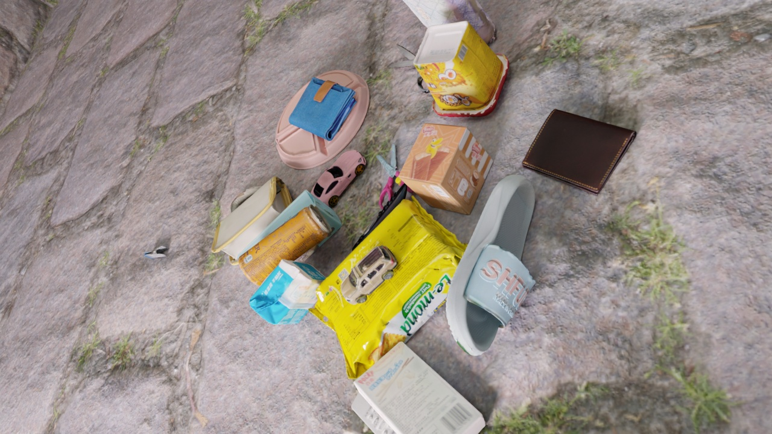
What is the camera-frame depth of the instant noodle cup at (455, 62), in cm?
86.0
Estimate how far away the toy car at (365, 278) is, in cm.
74.6
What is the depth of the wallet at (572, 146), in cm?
74.1
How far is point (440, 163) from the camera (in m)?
0.764
